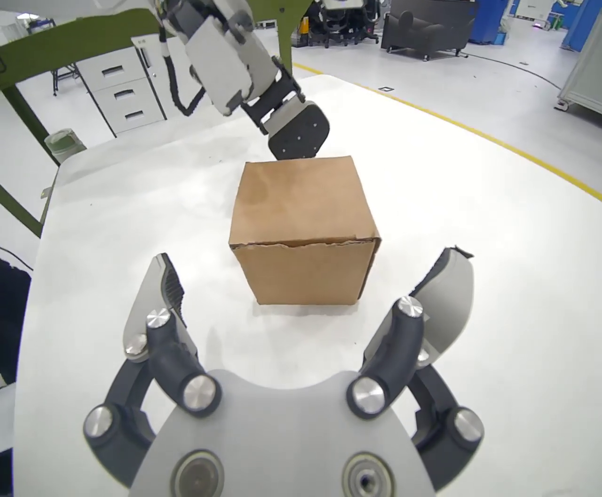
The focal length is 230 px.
how far away is the surface at (x=378, y=14) from the surface at (x=377, y=71) 179.2 cm
Work out how far the surface at (x=263, y=316) is from the camera's viewpoint. 18.0 cm
Distance between the surface at (x=139, y=395) and the surface at (x=263, y=316) please 11.3 cm
